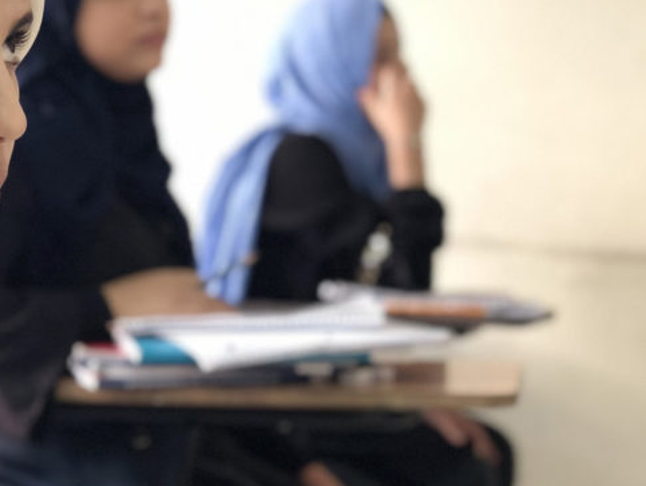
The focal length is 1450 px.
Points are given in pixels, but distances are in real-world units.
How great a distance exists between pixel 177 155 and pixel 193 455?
4.48ft

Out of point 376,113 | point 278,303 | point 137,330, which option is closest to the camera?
point 137,330

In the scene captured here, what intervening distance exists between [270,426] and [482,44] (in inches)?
42.5

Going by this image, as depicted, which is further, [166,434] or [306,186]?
[306,186]

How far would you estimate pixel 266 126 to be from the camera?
8.73ft

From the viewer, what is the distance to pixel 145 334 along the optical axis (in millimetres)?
1811

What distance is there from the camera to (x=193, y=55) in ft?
10.0

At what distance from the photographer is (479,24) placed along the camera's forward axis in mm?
2907

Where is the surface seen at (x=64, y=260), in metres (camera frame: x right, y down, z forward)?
(-0.34, 0.02, 1.91)

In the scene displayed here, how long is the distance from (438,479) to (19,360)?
96 cm

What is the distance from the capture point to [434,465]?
2502mm

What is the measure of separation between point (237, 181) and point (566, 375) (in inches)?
31.3

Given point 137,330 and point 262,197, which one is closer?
point 137,330

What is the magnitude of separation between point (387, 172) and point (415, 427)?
0.56 metres

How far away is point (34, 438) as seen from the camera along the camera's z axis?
1778mm

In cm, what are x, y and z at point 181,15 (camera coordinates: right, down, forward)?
(-30, -48, 305)

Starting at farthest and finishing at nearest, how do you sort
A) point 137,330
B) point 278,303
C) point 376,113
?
point 376,113 → point 278,303 → point 137,330

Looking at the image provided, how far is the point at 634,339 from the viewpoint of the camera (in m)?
2.90

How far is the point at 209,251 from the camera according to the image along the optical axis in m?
2.64

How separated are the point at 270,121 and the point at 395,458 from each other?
2.71ft

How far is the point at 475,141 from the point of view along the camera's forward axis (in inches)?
115

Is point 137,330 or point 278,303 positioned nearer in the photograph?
point 137,330

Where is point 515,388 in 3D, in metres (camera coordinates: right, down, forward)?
(0.25, 0.19, 1.94)
